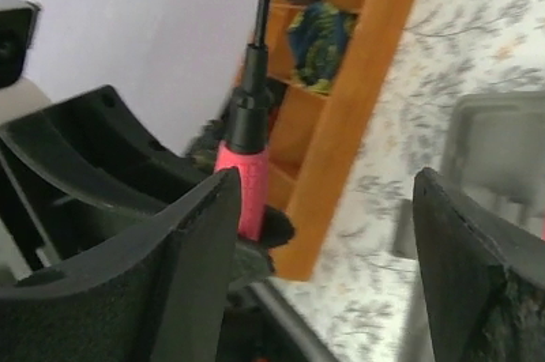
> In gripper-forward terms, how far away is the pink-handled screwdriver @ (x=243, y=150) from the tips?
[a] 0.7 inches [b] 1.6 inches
[b] 1.6 inches
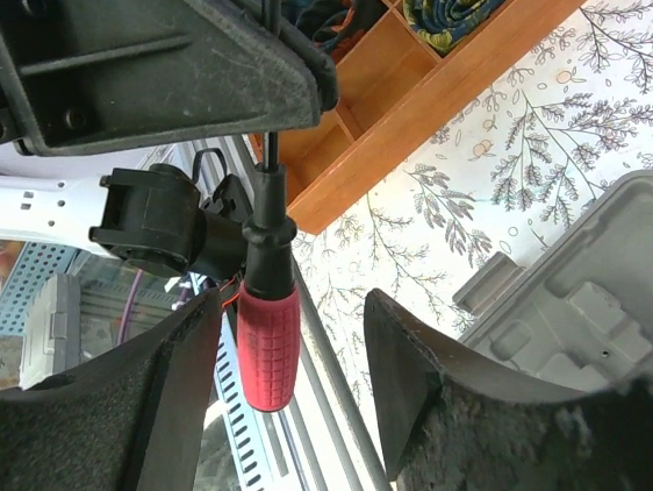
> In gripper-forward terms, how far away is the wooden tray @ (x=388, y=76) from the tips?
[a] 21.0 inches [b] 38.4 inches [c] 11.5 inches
[c] 11.5 inches
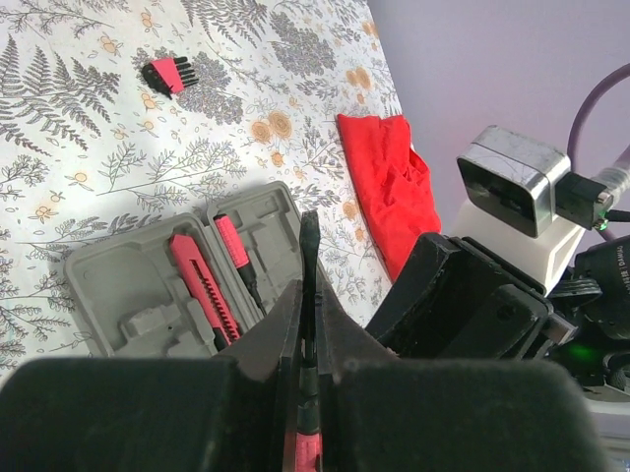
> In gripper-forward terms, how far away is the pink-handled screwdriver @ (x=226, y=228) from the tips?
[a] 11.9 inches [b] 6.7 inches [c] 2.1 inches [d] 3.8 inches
[b] 6.7 inches
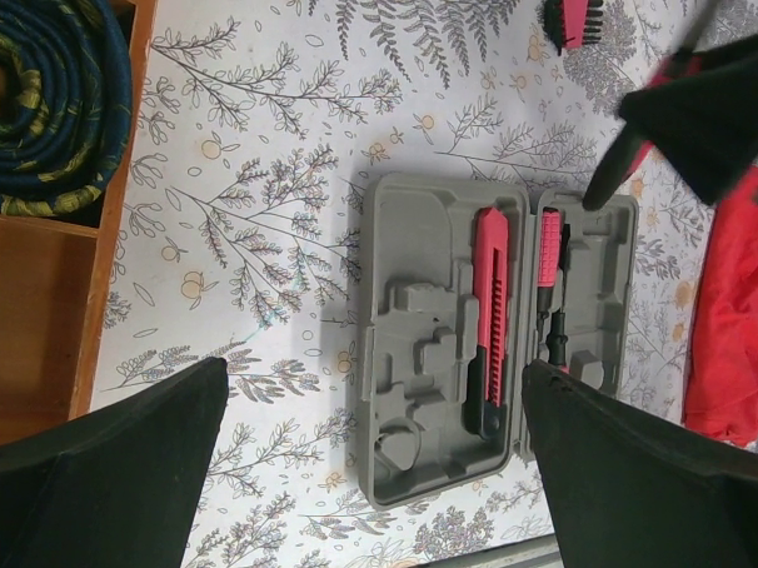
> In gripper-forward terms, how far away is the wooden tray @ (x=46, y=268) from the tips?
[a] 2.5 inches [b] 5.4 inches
[a] 2.5 inches
